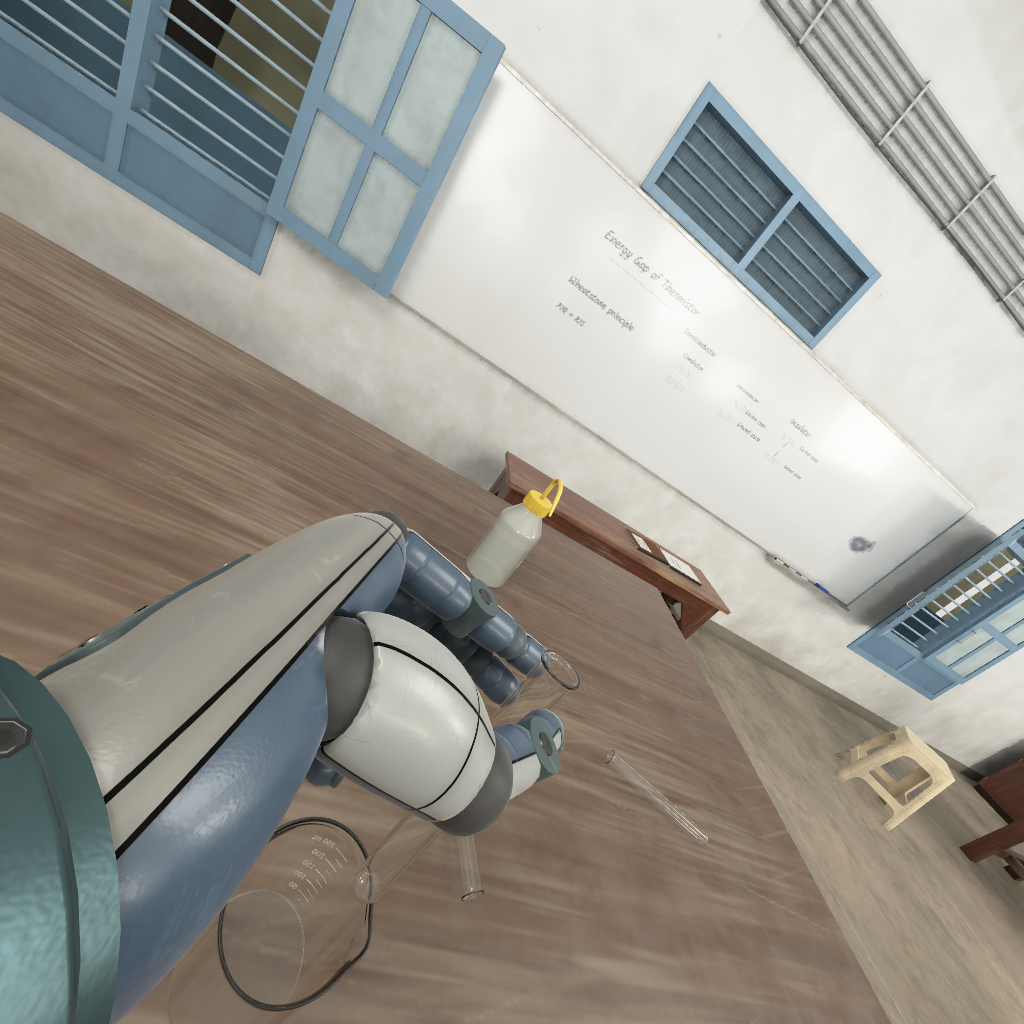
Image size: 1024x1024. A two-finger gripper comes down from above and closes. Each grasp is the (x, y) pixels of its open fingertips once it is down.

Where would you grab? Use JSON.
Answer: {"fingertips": [[652, 820], [660, 788]]}

